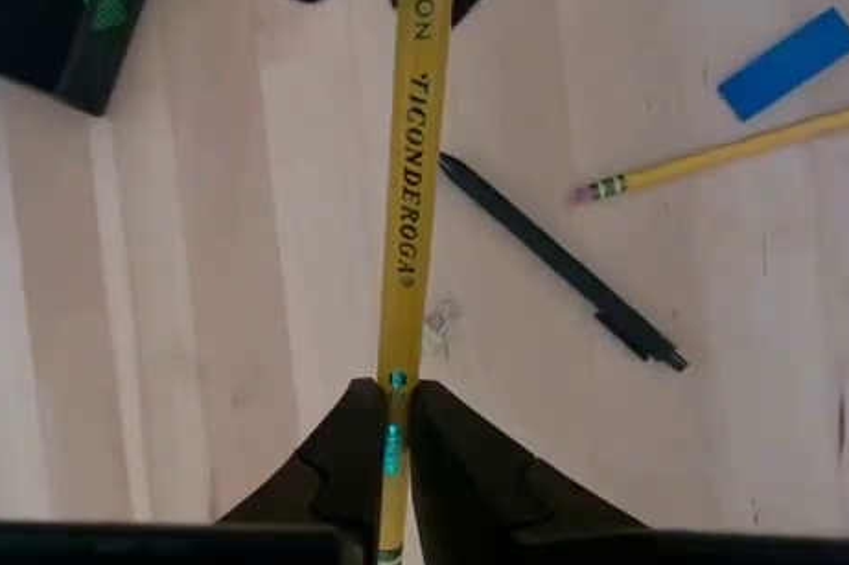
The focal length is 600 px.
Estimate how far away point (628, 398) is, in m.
0.268
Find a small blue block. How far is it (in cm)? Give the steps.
Position in the image: (822, 41)
Edges: (775, 44), (801, 83)
Apparent span = √((801 - 775)² + (83 - 44)²) = 47 px
True span ≈ 1.9 cm
Depth = focal length × true span / apparent span = 600 × 1.9 / 47 = 24.3 cm
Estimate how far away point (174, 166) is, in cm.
29.9
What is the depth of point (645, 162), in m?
0.264
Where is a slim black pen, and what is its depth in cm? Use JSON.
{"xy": [621, 319], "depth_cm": 26.4}
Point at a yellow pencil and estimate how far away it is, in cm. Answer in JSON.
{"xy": [634, 181], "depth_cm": 26.1}
